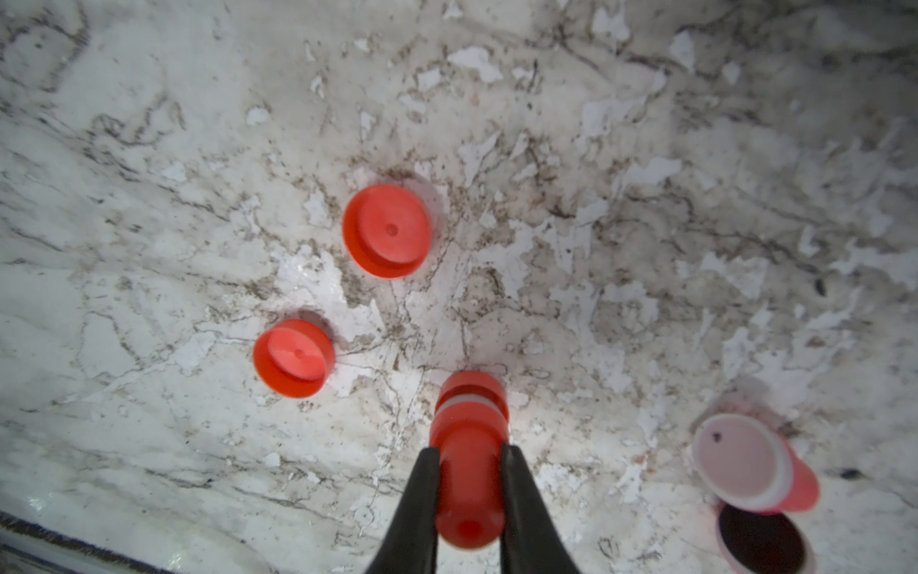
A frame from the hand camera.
Is the red cap at (387, 218)'s width under 4 centimetres?
yes
Need depth of the red cap at (387, 218) from the camera.
9.9 centimetres
